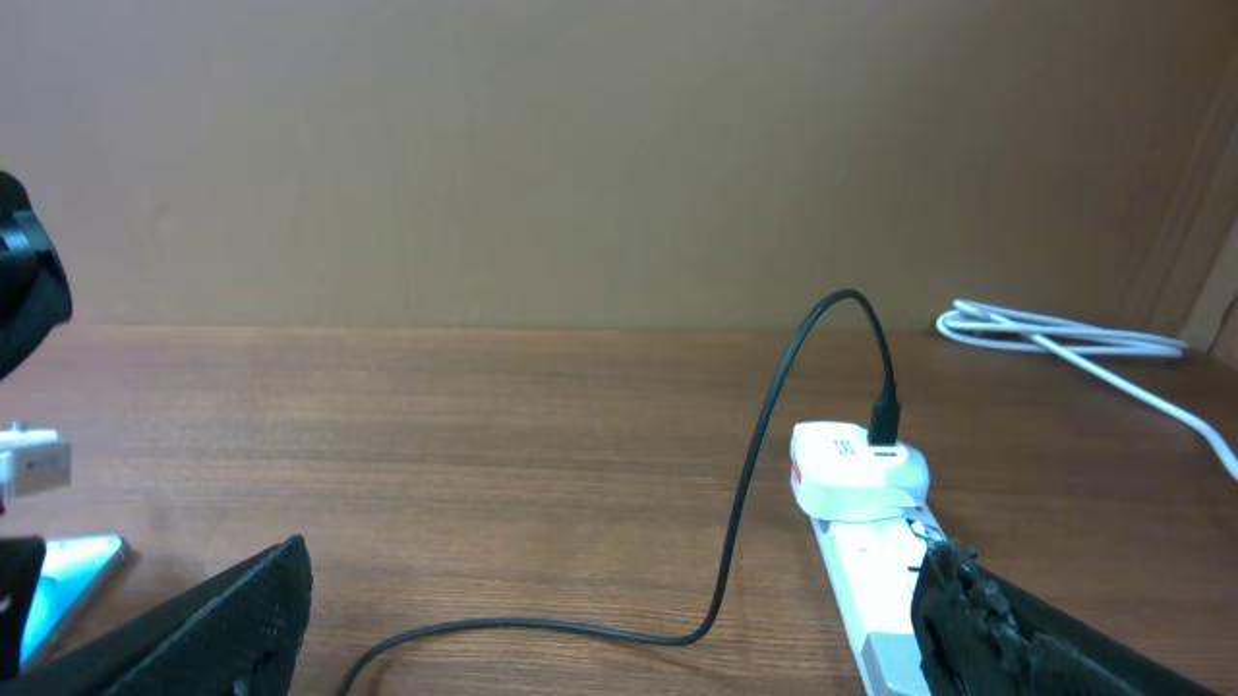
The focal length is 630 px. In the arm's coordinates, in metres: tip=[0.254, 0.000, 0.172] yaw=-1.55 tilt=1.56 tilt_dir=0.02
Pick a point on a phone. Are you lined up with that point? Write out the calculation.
Phone: pixel (84, 559)
Spot straight below the gripper: below the picture
Error right in the picture ≈ -0.287 m
Error up in the picture ≈ 0.183 m
Picture right, in the arm's axes = (cos(yaw), sin(yaw)) = (cos(-1.55), sin(-1.55)) = (0.021, -1.000)
Picture up, in the arm's axes = (-sin(yaw), cos(yaw)) = (1.000, 0.021)
Move = error right × picture right + error up × picture up = -0.287 × (0.021, -1.000) + 0.183 × (1.000, 0.021) = (0.177, 0.291) m
Goal = tip + move = (0.254, 0.000) + (0.177, 0.291) = (0.431, 0.291) m
Distance to move = √(0.177² + 0.291²) = 0.341 m
Lined up (within 0.02 m)? 0.341 ≥ 0.02, so no
